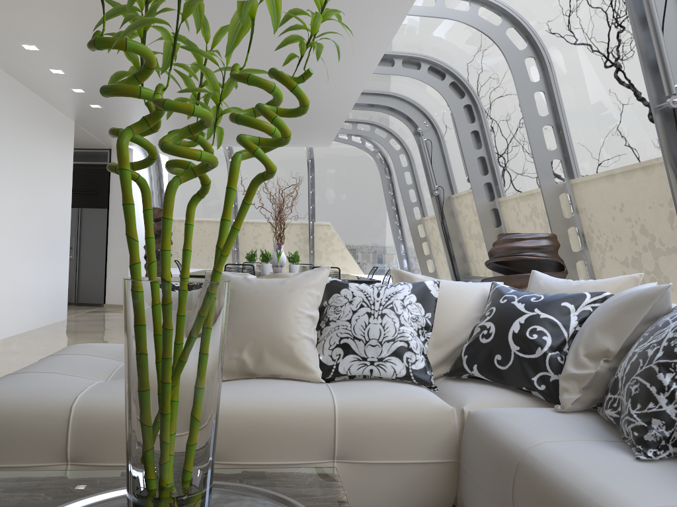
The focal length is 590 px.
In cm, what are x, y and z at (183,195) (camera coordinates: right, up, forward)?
(-310, 117, 1171)

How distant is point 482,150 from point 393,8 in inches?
98.2

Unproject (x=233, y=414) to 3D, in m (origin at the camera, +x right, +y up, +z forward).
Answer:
(-0.37, -0.57, 2.08)

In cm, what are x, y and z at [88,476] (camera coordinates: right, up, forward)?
(-63, -56, 147)

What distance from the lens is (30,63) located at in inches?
236

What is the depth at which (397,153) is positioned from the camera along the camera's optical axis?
9511mm

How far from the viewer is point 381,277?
1127 cm

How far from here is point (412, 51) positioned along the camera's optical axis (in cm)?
626

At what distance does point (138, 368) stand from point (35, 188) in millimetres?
7128

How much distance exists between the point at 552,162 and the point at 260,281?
11.8 feet

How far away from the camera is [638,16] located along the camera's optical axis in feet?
11.2

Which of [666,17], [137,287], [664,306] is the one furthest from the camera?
[666,17]

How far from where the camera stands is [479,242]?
24.1 ft

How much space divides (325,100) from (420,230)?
354cm

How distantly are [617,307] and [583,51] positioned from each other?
10.1 feet

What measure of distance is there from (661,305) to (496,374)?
0.71 m

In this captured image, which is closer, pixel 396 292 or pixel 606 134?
pixel 396 292

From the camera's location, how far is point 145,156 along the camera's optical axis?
1117cm

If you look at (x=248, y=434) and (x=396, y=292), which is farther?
(x=396, y=292)

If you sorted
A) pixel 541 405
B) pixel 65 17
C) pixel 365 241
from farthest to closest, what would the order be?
pixel 365 241, pixel 65 17, pixel 541 405

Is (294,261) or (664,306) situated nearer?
(664,306)

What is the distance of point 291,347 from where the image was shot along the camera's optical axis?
2424mm

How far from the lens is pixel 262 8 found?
4483 millimetres
